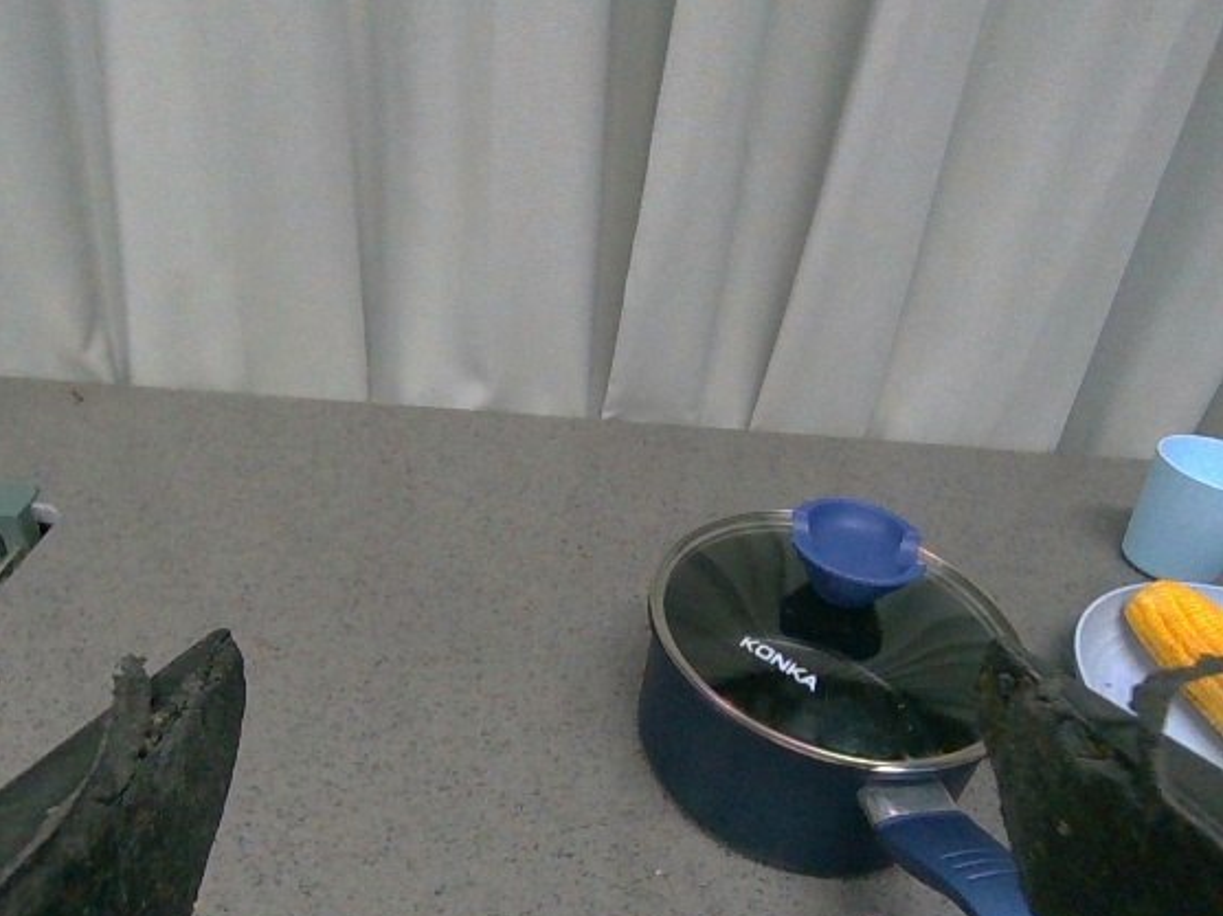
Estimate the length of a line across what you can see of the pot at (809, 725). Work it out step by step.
Real size ≈ 15.8 cm
Opposite edges: (821, 873), (976, 587)
Size in pixels = √((976 - 821)² + (873 - 587)²) = 325 px
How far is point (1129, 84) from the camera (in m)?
0.581
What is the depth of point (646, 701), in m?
0.427
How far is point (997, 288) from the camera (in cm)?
65.8
